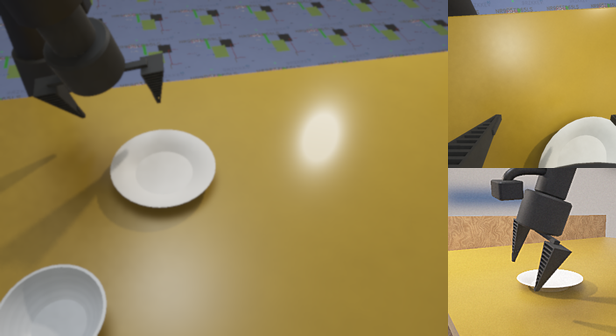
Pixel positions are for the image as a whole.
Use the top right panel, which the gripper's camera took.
Measured from the camera, the plate seen at (586, 145) is 19.2 cm away.
From where the picture was taken, point (569, 143) is about 18.7 cm away.
The depth of point (604, 142) exceeds that of point (464, 90) by 3.1 cm.
The actual distance between the plate seen at (586, 145) and point (612, 101) is close to 7.7 cm.
The camera sees point (572, 23) at a depth of 18.5 cm.
From the camera's viewpoint, the farther of point (475, 7) and point (611, 106) is point (475, 7).
